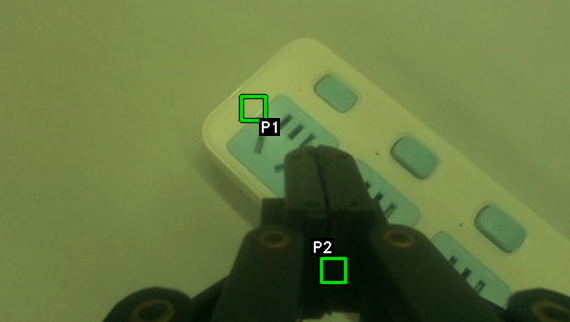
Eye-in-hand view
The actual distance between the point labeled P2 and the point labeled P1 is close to 4 in.
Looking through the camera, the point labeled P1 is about 6 in away.
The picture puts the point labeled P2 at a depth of 3 in.
